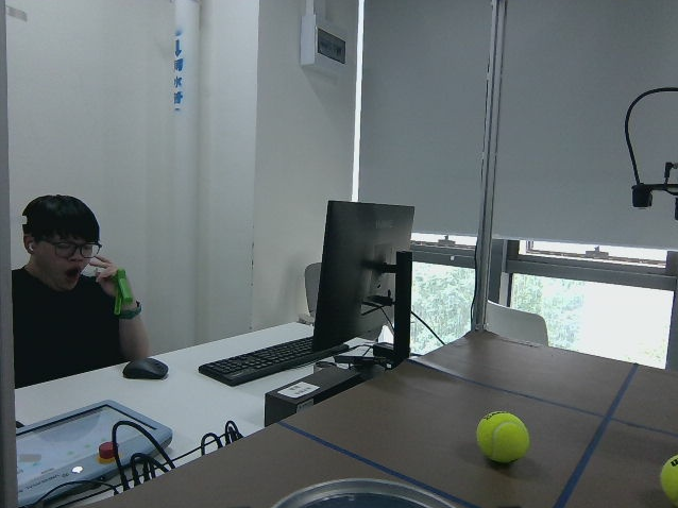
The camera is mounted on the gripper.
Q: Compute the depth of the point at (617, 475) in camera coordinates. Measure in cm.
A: It's about 65.5 centimetres away.
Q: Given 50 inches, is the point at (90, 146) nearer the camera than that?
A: Nope.
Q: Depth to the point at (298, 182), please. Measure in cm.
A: About 258.8 centimetres from the camera.
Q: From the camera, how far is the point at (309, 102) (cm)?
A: The camera is 260.3 centimetres from the point at (309, 102).
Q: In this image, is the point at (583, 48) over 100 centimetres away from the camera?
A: Yep.
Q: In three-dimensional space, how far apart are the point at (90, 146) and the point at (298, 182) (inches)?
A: About 39.4 inches apart.
